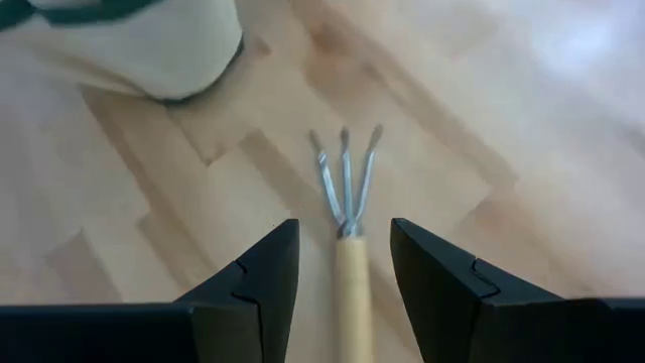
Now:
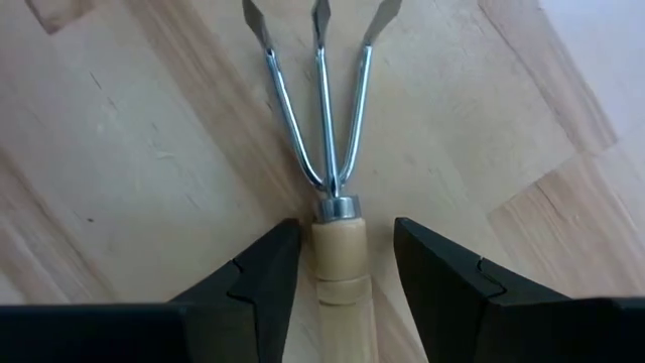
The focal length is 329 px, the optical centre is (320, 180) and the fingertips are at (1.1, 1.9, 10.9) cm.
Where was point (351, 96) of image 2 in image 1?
[363, 178]
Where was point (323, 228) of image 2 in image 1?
[341, 243]
